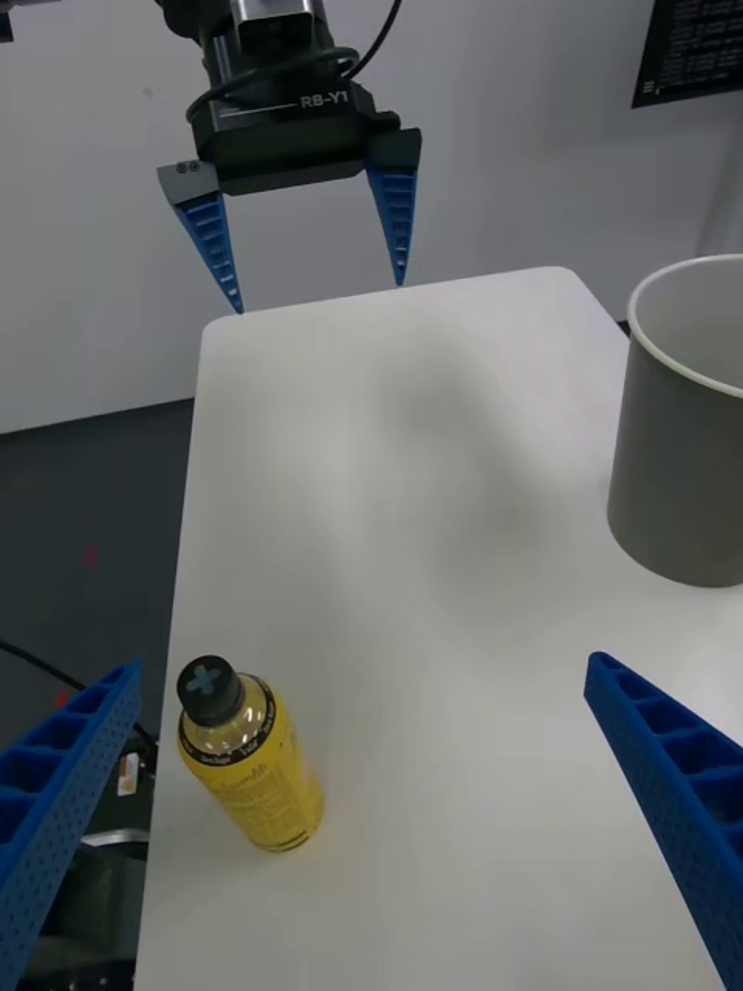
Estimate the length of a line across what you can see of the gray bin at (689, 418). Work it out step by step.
Physical size ≈ 27.7 cm
Edges: (674, 265), (674, 581)
Apparent size = 581 - 265 = 316 px
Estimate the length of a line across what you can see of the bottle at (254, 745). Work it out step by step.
Physical size ≈ 5.7 cm
Edges: (206, 787), (288, 717)
Apparent size = √((288 - 206)² + (787 - 717)²) = 108 px
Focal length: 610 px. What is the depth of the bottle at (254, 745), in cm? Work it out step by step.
Distance = focal length × physical size / apparent size = 610 × 5.7 / 108 = 32.2 cm
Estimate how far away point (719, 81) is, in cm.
130.8
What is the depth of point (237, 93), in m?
0.375
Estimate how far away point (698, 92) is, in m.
1.315
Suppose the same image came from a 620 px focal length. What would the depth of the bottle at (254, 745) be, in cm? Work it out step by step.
Distance = focal length × physical size / apparent size = 620 × 5.7 / 108 = 32.7 cm
